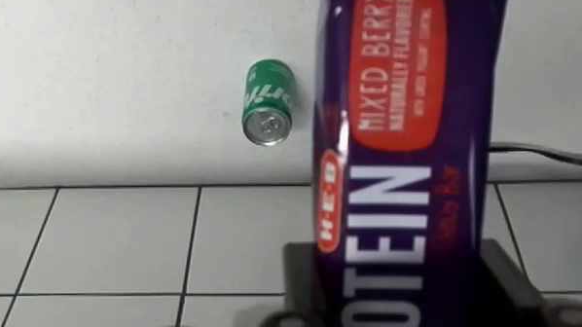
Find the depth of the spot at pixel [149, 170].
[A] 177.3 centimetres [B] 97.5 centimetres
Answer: [B] 97.5 centimetres
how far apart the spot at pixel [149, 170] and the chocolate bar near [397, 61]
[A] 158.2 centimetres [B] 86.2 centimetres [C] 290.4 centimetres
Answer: [B] 86.2 centimetres
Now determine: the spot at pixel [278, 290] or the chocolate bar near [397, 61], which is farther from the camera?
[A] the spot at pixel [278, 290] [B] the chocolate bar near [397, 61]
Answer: [A] the spot at pixel [278, 290]
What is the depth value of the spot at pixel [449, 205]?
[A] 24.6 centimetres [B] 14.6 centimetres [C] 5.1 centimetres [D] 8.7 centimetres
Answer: [B] 14.6 centimetres
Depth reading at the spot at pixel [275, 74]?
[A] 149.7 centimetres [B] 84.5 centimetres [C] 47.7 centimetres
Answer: [B] 84.5 centimetres
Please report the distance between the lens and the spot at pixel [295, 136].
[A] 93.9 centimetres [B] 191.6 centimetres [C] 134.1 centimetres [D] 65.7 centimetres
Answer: [A] 93.9 centimetres
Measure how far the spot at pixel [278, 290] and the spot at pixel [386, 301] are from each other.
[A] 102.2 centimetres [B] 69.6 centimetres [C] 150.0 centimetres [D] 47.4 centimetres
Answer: [B] 69.6 centimetres
